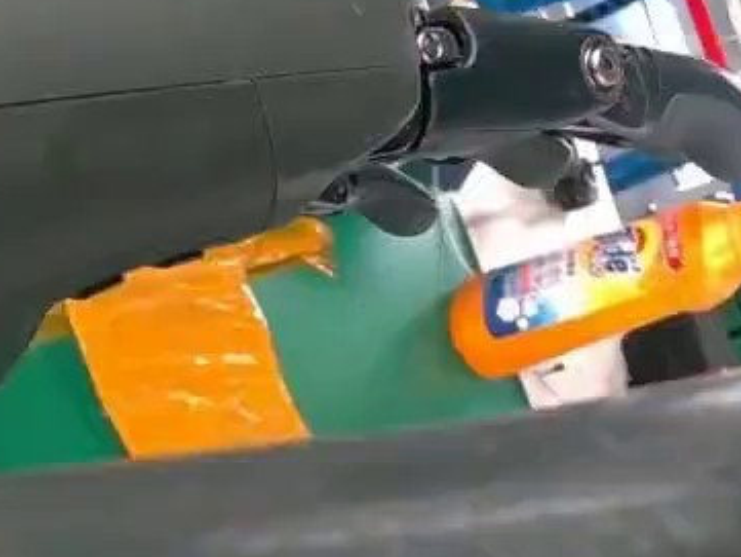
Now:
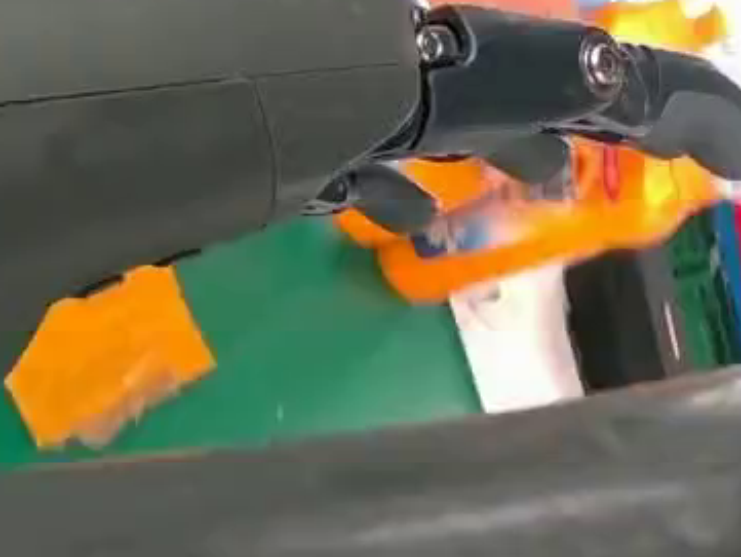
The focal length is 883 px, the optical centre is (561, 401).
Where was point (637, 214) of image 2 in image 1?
[697, 282]
